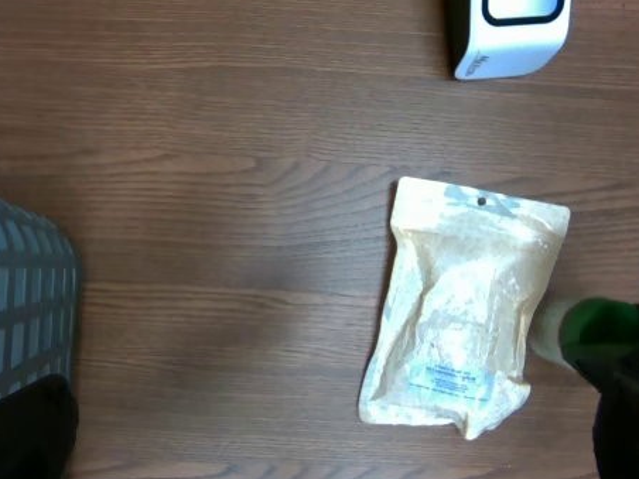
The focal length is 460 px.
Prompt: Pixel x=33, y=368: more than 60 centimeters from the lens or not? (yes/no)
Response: No.

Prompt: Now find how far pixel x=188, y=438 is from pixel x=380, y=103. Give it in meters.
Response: 0.364 meters.

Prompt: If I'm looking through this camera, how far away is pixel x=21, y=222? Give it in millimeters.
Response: 293 millimeters.

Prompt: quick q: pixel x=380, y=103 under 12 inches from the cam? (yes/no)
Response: No.

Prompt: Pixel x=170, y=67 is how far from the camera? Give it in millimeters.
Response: 431 millimeters.

